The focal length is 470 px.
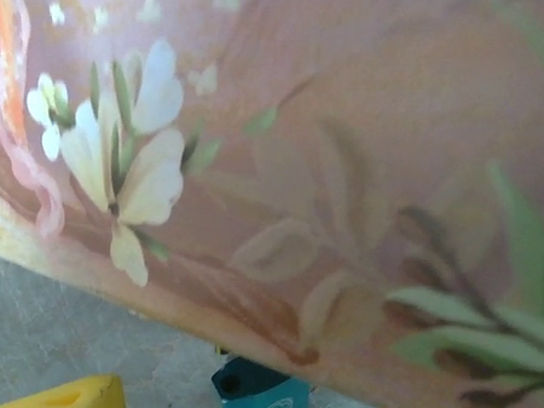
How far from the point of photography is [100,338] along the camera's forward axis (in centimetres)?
23.6

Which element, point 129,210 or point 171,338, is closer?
point 129,210

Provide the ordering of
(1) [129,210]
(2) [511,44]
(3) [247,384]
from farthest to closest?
(3) [247,384] → (1) [129,210] → (2) [511,44]

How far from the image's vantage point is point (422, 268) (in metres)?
0.043

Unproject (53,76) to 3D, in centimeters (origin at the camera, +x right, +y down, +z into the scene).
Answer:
(-3.1, -1.8, 6.6)

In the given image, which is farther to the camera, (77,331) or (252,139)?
(77,331)

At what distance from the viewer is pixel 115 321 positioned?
0.738 ft

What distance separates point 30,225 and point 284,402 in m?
0.070

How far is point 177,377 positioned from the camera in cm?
20.6

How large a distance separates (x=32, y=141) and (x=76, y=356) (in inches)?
8.56

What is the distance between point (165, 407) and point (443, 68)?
217 millimetres

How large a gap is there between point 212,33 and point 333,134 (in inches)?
0.68

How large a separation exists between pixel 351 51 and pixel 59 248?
0.057m

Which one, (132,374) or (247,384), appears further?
(132,374)

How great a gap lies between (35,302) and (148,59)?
0.260 metres

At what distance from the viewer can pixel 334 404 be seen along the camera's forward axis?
0.159m

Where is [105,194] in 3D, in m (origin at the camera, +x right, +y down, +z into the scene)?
(-0.023, -0.001, 0.065)

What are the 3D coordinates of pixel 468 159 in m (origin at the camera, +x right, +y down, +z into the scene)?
(0.016, -0.004, 0.038)

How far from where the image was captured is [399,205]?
43 millimetres

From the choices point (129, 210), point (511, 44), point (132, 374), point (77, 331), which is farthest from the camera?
point (77, 331)

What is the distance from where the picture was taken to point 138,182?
60 mm

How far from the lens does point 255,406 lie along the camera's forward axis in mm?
107

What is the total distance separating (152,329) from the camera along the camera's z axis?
209mm
